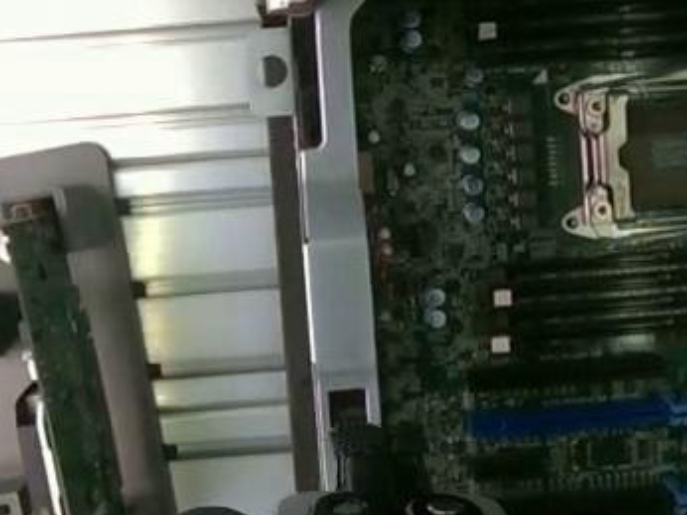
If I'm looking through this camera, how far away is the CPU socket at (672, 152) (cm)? ~35.1 centimetres
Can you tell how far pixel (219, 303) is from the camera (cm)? ~37.4 centimetres
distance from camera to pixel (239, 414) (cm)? ~38.0 centimetres
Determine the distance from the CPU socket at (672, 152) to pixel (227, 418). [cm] ~24.0 centimetres
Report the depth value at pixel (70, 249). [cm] ~32.8 centimetres
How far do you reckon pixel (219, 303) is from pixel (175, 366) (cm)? ~3.7 centimetres
